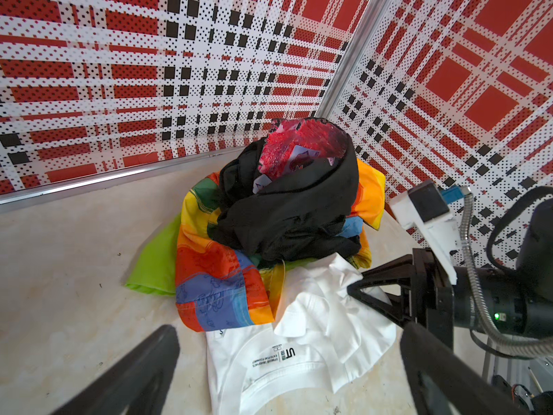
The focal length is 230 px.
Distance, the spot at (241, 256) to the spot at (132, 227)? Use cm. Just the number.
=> 22
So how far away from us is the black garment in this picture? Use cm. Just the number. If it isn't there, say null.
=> 30
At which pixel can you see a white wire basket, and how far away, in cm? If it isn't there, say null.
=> null
